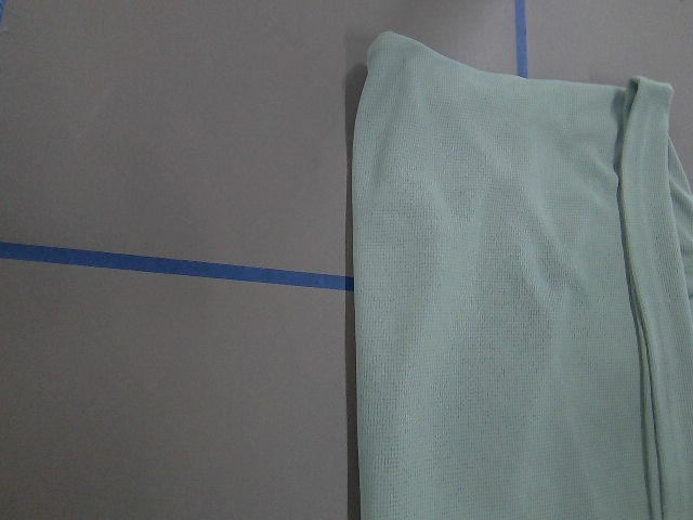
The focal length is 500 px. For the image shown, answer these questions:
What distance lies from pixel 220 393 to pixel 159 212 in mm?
122

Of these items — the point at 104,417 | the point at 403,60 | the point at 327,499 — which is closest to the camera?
the point at 104,417

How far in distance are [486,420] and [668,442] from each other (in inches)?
5.99

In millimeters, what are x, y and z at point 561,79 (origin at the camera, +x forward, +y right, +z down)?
(433, 185, -158)

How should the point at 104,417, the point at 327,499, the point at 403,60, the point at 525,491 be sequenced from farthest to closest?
the point at 403,60 > the point at 525,491 > the point at 327,499 > the point at 104,417

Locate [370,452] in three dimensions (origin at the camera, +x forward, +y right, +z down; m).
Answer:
(0.324, 0.015, 0.122)

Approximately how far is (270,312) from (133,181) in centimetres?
12.2

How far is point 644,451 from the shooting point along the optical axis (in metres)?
0.38

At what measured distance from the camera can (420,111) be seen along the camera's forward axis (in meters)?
0.38

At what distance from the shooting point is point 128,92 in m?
0.34

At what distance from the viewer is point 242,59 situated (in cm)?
36.2

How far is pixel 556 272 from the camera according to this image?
1.273ft

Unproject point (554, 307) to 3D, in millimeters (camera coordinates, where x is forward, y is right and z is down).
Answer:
(380, 157, 33)

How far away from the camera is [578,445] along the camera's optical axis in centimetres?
36.4

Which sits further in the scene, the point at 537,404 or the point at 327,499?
the point at 537,404

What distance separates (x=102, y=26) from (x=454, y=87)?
25.8cm

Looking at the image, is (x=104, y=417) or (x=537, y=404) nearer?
(x=104, y=417)

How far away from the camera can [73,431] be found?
29.0cm

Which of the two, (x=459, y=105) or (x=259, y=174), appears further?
(x=459, y=105)

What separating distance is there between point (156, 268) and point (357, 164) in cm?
15.6

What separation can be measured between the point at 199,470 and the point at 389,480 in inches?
4.66

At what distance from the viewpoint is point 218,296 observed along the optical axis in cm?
32.5

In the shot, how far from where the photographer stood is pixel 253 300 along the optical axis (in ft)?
1.08
